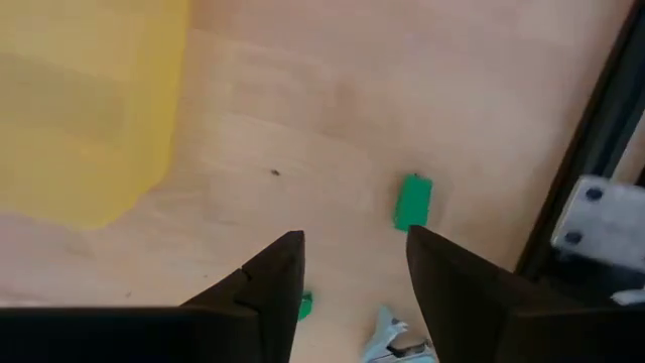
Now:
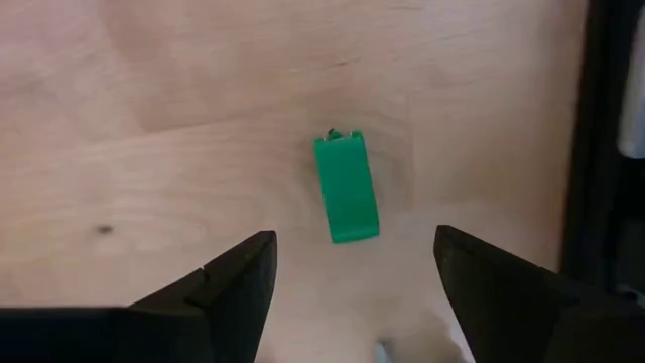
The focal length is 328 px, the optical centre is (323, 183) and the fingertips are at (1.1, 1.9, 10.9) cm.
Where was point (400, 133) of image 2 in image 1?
[449, 189]
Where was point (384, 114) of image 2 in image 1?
[446, 177]
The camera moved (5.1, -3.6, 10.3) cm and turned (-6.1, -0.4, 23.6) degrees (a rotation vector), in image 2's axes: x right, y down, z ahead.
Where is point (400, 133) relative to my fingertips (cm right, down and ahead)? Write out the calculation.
Match in image 1: (449, 189)
Lens distortion: small
Without the rotation = (449, 189) rotated by (6.1, 0.4, -23.6) degrees = (438, 103)
Disparity in x = 438 − 400 = 38 px
Pixels from centre = 438 − 323 = 115 px
Depth = (focal length × move right − pixels from centre × move ahead) ÷ disparity = (328 × 5.1 − 115 × 10.3) ÷ 38 = (1672.8 − 1184.5) ÷ 38 = 488.3 ÷ 38 = 12.8 cm
Right of the camera = (x − centre x) × depth ÷ focal length = (400 − 323) × 12.8 ÷ 328 = 3.0 cm
Down from the camera = (y − centre y) × depth ÷ focal length = (133 − 183) × 12.8 ÷ 328 = -2.0 cm
From the fingertips = (right, down, depth) − fingertips = (3.0, -2.0, 12.8) − (1.1, 1.9, 10.9) = (1.9, -3.9, 1.9) cm
If I closed now, would that point be between the fingertips? no
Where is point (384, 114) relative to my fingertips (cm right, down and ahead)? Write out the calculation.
Match in image 1: (446, 177)
Lens distortion: small
Without the rotation = (446, 177) rotated by (6.1, 0.4, -23.6) degrees = (430, 92)
Disparity in x = 430 − 384 = 46 px
Pixels from centre = 430 − 323 = 107 px
Depth = (focal length × move right − pixels from centre × move ahead) ÷ disparity = (328 × 5.1 − 107 × 10.3) ÷ 46 = (1672.8 − 1102.1) ÷ 46 = 570.7 ÷ 46 = 12.4 cm
Right of the camera = (x − centre x) × depth ÷ focal length = (384 − 323) × 12.4 ÷ 328 = 2.3 cm
Down from the camera = (y − centre y) × depth ÷ focal length = (114 − 183) × 12.4 ÷ 328 = -2.6 cm
From the fingertips = (right, down, depth) − fingertips = (2.3, -2.6, 12.4) − (1.1, 1.9, 10.9) = (1.2, -4.5, 1.5) cm
If I closed now, would that point be between the fingertips? no
